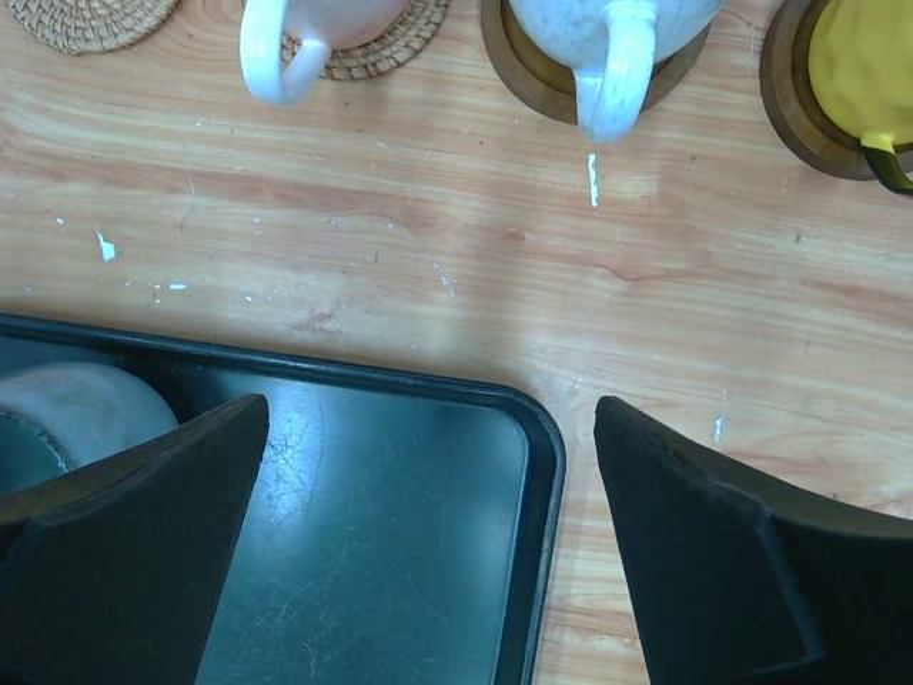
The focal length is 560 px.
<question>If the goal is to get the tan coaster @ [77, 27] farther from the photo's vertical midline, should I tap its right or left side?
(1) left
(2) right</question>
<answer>2</answer>
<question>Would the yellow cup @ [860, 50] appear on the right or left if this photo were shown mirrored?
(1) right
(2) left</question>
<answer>2</answer>
